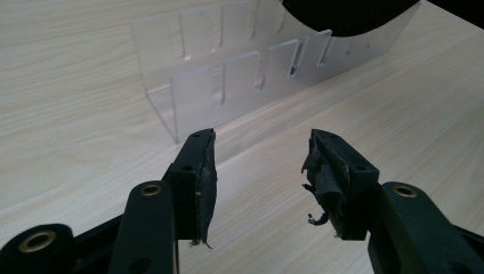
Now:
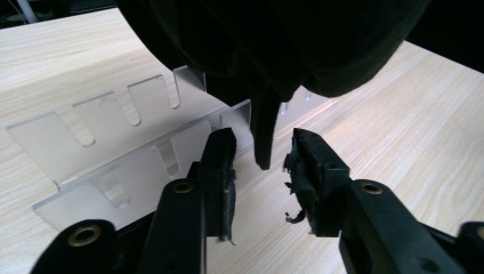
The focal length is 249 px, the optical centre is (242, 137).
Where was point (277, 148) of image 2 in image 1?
[333, 91]
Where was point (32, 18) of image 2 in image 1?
out of view
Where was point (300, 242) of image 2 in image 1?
hidden
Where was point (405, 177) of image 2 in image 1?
[450, 130]
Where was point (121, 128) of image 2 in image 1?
[206, 48]
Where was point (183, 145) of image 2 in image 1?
[272, 60]
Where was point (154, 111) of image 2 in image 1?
[234, 38]
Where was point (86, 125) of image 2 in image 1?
[183, 37]
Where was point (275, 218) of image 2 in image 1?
hidden
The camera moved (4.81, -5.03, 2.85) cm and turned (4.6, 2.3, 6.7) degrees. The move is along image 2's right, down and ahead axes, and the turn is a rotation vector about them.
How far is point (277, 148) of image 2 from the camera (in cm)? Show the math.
In image 1: (333, 91)
Lens distortion: small
Corrected for the turn = (333, 91) rotated by (-4.6, -2.3, -6.7) degrees = (316, 102)
Shift in y = 102 - 148 = -46 px
Pixels from centre = 102 - 137 = -35 px
Depth = (focal length * move down - pixels from centre * move ahead) / shift = (249 * (-5.03) - (-35) * 2.85) / (-46) = (-1252.47 - (-99.75)) / (-46) = -1152.72 / (-46) = 25.1 cm
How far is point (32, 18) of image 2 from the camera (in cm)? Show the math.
In image 1: out of view, so can't triangulate
Depth: about 129.0 cm
